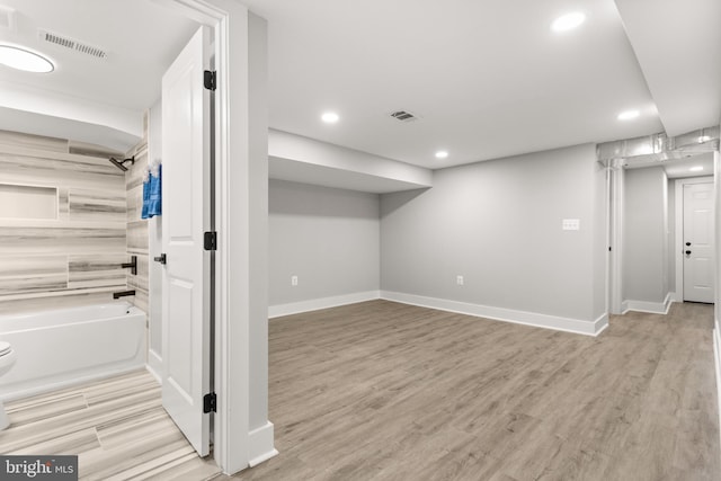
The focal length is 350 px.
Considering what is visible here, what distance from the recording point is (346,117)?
3.32m

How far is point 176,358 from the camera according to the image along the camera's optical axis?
2031 mm

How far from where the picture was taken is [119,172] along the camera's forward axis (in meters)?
3.50

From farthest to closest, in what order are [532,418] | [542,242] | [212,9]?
[542,242], [532,418], [212,9]

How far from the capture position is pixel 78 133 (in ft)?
9.95

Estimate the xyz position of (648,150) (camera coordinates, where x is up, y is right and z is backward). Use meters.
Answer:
(0.98, 3.12, -3.76)

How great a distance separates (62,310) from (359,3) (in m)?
3.50

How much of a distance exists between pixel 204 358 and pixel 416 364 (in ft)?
6.44

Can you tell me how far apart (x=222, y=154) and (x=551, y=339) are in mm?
3877

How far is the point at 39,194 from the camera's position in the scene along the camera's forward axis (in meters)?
3.15

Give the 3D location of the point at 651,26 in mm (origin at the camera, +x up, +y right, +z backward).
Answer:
(1059, 1441, -1719)

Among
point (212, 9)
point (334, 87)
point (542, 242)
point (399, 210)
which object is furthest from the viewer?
point (399, 210)

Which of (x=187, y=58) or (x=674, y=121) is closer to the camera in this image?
(x=187, y=58)

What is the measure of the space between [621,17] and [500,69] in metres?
0.76

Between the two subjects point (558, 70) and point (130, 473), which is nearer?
point (130, 473)

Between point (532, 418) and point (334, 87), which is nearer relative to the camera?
point (532, 418)

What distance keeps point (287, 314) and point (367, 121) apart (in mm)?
3039

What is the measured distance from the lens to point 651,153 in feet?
12.3

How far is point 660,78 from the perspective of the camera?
227 centimetres

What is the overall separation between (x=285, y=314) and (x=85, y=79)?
355cm

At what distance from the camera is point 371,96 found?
282cm

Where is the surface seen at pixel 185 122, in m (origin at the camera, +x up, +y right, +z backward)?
(0.65, -0.96, -1.90)

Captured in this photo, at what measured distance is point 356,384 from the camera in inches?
106
